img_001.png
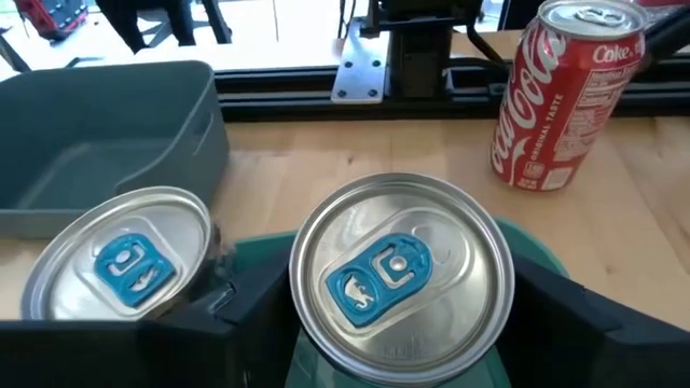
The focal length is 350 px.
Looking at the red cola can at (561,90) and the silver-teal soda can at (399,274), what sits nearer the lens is the silver-teal soda can.
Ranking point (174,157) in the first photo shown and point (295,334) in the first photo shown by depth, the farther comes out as point (174,157) in the first photo shown.
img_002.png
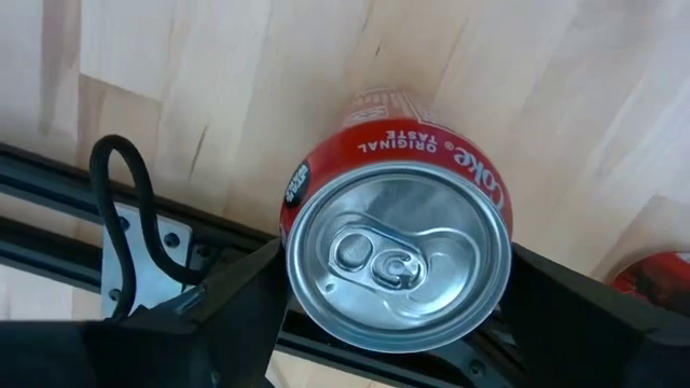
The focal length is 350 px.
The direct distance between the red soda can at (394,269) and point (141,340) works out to 5.7 cm.
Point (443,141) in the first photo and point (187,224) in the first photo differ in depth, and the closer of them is point (187,224) in the first photo.
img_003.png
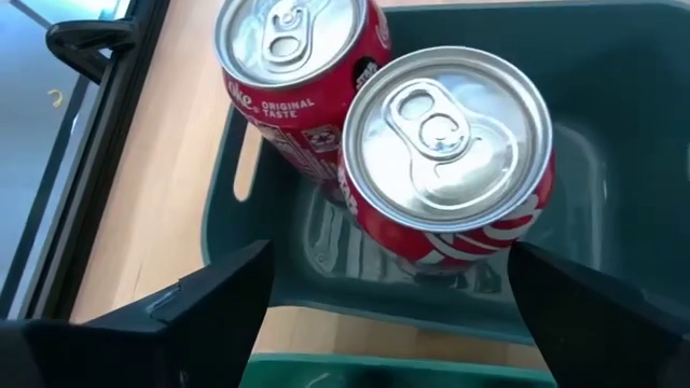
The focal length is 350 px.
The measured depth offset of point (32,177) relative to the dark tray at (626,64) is 127.4 cm.
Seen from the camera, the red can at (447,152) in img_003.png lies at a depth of 9.4 cm.
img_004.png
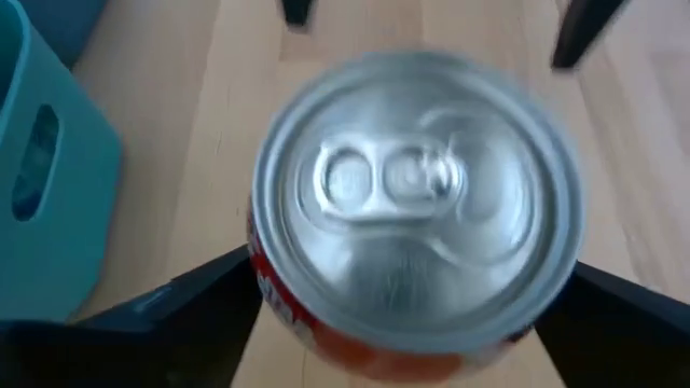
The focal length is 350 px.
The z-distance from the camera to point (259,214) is 6.9 cm.
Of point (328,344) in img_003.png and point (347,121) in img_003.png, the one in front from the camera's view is point (347,121) in img_003.png.
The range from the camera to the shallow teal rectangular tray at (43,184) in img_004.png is 13.4 cm.
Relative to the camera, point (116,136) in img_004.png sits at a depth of 19.1 cm.
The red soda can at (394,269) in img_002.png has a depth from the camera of 8.7 cm.
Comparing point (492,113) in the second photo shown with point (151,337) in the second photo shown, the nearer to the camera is point (151,337) in the second photo shown.
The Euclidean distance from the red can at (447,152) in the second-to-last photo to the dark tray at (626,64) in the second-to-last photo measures 13.9 cm.
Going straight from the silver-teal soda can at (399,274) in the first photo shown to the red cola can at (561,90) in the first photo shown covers 18.2 cm.
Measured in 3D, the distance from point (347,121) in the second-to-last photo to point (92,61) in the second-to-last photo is 30.3 cm.
